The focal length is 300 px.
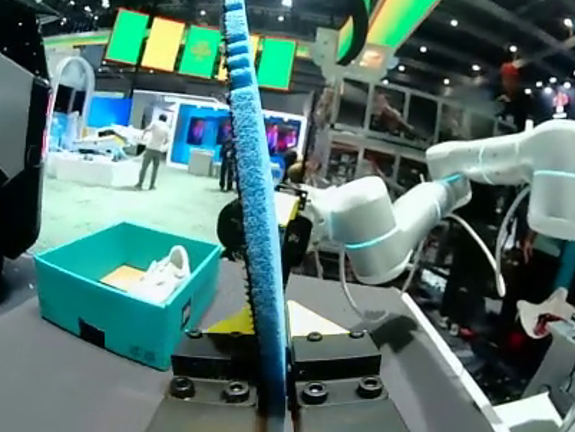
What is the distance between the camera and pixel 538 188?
0.352 m

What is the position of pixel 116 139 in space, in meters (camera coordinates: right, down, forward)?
(-3.368, -1.438, 5.172)

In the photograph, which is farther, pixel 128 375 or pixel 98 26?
pixel 98 26

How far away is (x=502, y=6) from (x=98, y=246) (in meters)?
6.325

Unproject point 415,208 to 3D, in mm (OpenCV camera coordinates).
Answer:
(248, -11, 556)

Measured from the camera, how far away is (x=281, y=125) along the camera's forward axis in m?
6.718

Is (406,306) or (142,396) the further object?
(406,306)

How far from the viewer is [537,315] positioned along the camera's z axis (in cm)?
163.0

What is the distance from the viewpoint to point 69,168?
13.994 ft

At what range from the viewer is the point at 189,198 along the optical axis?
208.91 inches

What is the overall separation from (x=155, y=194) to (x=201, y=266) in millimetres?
4925

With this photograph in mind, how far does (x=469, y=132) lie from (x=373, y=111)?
3.037ft

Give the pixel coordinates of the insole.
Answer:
(253, 208)

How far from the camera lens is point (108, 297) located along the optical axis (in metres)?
0.426

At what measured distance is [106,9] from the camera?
5.244 m

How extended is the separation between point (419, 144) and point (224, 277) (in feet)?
6.832

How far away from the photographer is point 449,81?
18.962 ft
